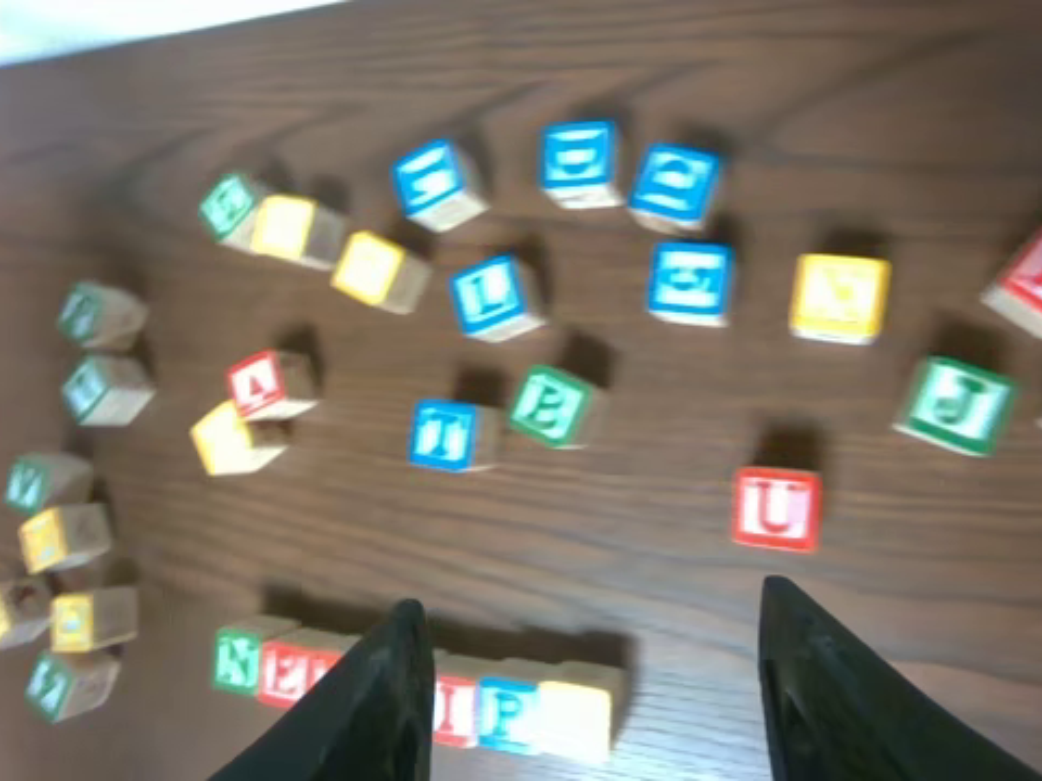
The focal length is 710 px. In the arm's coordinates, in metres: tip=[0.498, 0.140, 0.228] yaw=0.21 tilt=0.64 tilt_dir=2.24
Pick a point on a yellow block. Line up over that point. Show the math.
Yellow block: pixel (843, 283)
Going straight down, the gripper lands at: (733, 537)
Offset right in the image ~ 0.046 m
Offset up in the image ~ 0.100 m
Image right, in the arm's axes = (cos(yaw), sin(yaw)) = (cos(0.21), sin(0.21)) = (0.978, 0.208)
Image up, in the arm's axes = (-sin(yaw), cos(yaw)) = (-0.208, 0.978)
Move = offset right * image right + offset up * image up = 0.046 * (0.978, 0.208) + 0.100 * (-0.208, 0.978) = (0.024, 0.107) m
Target = tip + move = (0.498, 0.140) + (0.024, 0.107) = (0.522, 0.247) m
Length of the move = sqrt(0.024**2 + 0.107**2) = 0.110 m
Already lined up (within 0.02 m)? 0.110 >= 0.02, so no
